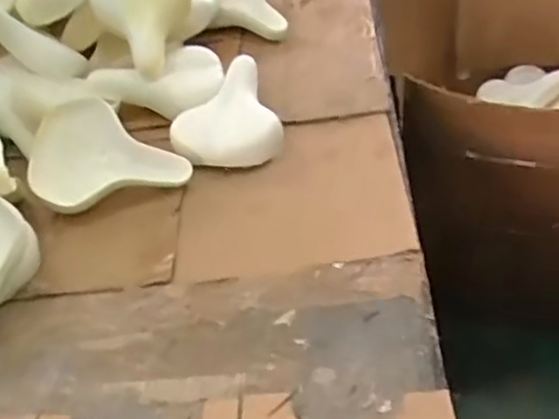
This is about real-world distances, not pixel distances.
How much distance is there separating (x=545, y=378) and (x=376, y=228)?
83.4 centimetres

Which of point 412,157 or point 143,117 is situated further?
point 412,157

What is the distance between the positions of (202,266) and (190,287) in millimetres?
38

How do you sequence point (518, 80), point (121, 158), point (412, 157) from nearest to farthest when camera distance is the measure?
point (121, 158), point (412, 157), point (518, 80)

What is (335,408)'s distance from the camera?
31.03 inches

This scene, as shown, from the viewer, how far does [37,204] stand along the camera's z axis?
1.170 meters

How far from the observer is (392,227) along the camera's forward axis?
1033mm

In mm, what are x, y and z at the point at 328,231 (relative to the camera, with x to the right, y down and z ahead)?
(75, 34, 1044)

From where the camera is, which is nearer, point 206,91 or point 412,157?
point 206,91

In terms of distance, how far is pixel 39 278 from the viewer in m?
1.061

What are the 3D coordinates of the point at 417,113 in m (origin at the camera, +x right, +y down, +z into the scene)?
(0.295, -0.205, 1.465)

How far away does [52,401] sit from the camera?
85.8cm

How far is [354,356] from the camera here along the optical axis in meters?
0.842

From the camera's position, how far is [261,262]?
1.022 m

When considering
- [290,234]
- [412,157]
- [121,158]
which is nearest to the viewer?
[290,234]

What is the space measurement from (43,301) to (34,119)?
0.401m

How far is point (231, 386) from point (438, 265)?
3.081 ft

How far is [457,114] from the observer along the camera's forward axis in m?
1.372

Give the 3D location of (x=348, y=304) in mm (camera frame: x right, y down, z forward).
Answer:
(91, 126, 920)

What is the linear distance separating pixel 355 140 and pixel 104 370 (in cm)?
58.5

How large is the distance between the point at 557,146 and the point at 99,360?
0.927m

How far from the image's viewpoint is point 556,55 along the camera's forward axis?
6.701ft

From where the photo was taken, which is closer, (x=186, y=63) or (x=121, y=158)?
(x=121, y=158)
